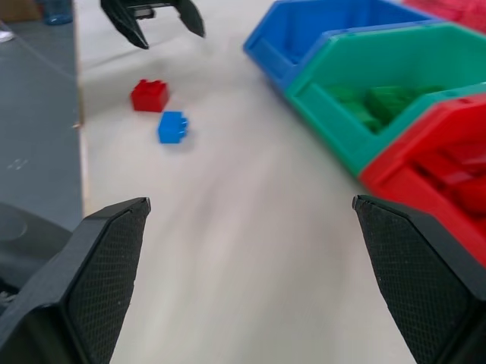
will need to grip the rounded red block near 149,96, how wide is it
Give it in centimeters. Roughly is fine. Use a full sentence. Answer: The estimated width of the rounded red block near 149,96 is 4 centimeters.
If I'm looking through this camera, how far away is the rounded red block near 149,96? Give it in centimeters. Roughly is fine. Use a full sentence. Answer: The distance between the lens and the rounded red block near 149,96 is 29 centimeters.
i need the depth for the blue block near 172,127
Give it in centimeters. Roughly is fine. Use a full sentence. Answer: Measured from the camera, the blue block near 172,127 is 26 centimeters away.
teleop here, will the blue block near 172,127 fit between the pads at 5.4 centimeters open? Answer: yes
